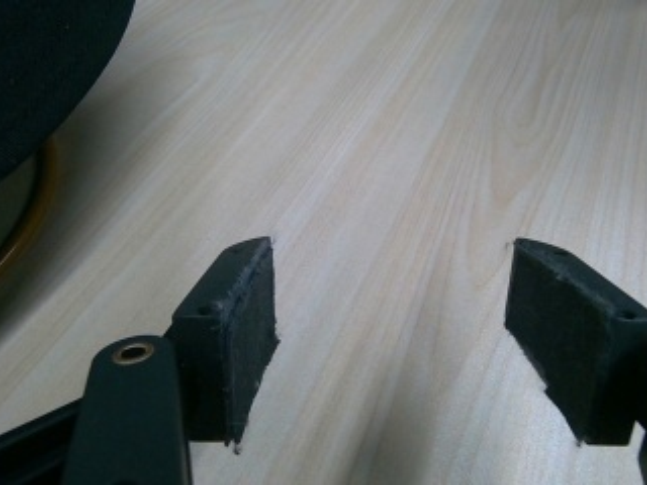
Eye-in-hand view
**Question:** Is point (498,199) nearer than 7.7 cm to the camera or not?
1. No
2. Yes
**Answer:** 1

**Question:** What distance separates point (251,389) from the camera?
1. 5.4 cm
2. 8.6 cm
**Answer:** 2

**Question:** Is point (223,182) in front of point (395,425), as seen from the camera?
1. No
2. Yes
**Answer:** 1

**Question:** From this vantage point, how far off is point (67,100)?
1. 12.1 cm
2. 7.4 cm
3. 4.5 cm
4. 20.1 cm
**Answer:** 1

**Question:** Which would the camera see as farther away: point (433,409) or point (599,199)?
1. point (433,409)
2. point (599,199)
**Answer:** 2

